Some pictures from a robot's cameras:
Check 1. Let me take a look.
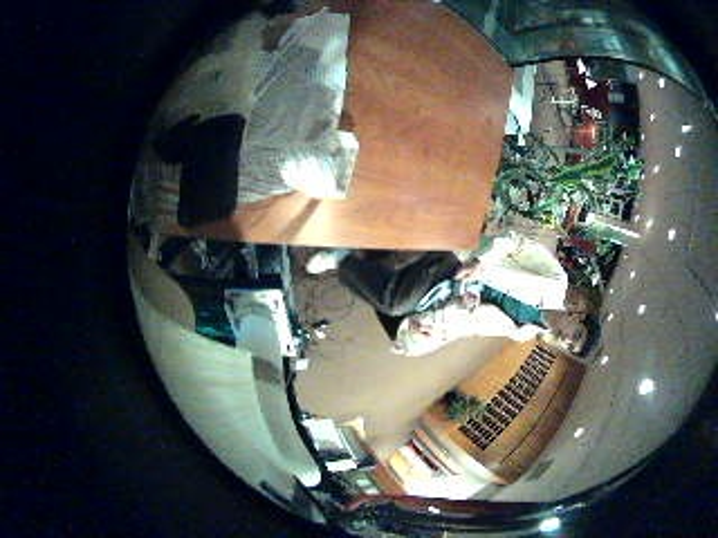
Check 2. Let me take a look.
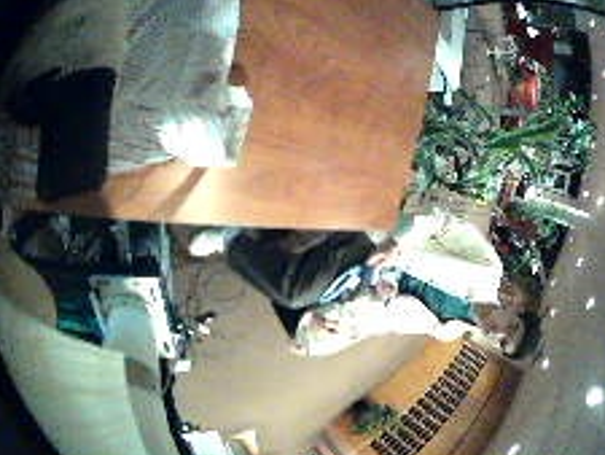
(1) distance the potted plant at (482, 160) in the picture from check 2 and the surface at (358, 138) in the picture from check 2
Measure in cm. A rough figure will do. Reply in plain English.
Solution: The distance separating the potted plant at (482, 160) in the picture from check 2 and the surface at (358, 138) in the picture from check 2 is roughly 66 cm.
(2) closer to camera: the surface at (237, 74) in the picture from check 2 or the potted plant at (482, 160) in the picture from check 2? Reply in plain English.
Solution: Of the surface at (237, 74) in the picture from check 2 and the potted plant at (482, 160) in the picture from check 2, the lower depth value goes to the surface at (237, 74) in the picture from check 2.
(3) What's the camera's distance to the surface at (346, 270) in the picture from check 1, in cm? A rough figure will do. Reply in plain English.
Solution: As far as I can tell, the surface at (346, 270) in the picture from check 1 is 73 cm from the camera.
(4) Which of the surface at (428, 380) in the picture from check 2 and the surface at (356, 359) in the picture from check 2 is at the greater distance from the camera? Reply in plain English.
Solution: Of the surface at (428, 380) in the picture from check 2 and the surface at (356, 359) in the picture from check 2, the camera is farther from the surface at (428, 380) in the picture from check 2.
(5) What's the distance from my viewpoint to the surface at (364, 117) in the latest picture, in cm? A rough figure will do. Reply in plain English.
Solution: The surface at (364, 117) in the latest picture is at a depth of 31 cm.
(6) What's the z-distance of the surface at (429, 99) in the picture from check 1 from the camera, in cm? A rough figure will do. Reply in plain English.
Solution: The distance from the camera to the surface at (429, 99) in the picture from check 1 comes out to 27 cm.
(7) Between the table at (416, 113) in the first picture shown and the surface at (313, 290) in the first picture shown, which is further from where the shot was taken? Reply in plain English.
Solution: Of the surface at (313, 290) in the first picture shown and the table at (416, 113) in the first picture shown, the one farther from the camera is the surface at (313, 290) in the first picture shown.
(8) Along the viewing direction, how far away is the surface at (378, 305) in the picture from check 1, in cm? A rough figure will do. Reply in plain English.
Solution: Seen from the camera, the surface at (378, 305) in the picture from check 1 lies at a depth of 61 cm.
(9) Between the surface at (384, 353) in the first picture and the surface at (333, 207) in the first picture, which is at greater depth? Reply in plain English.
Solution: Out of the surface at (384, 353) in the first picture and the surface at (333, 207) in the first picture, the one further from the camera is the surface at (384, 353) in the first picture.
